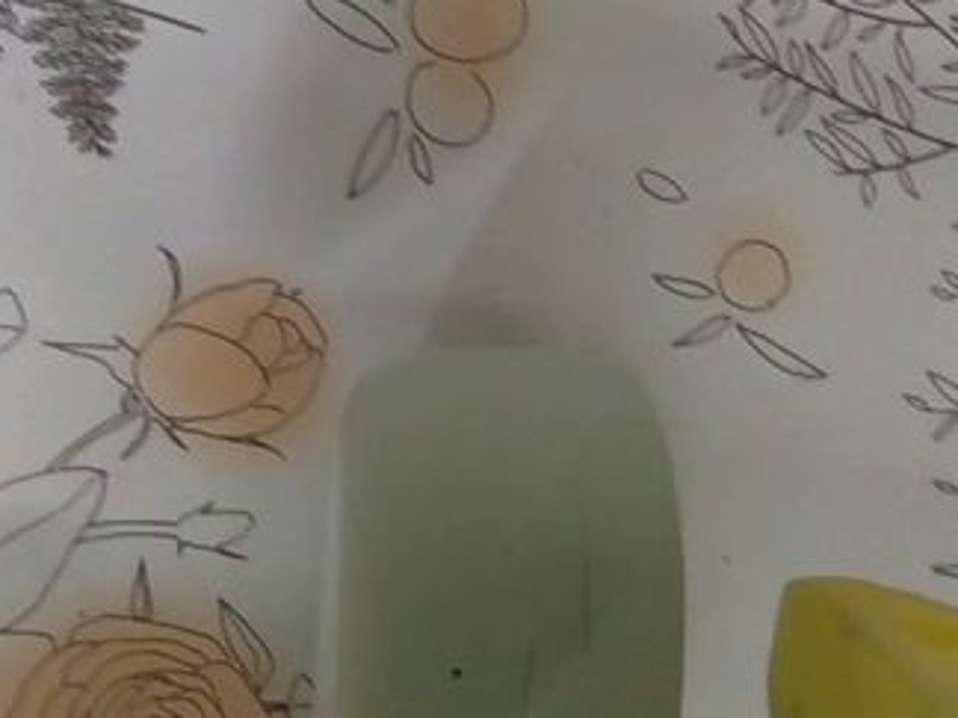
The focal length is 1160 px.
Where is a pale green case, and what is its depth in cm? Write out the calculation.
Location: (504, 607)
Edge pixels: (327, 635), (681, 654)
Size in pixels = sqrt((681 - 327)**2 + (654 - 635)**2) = 355 px
True size ~ 2.8 cm
Distance = focal length * true size / size in pixels = 1160 * 2.8 / 355 = 9.1 cm
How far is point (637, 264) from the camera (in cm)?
12.6
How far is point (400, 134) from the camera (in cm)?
12.2
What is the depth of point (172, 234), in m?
0.12
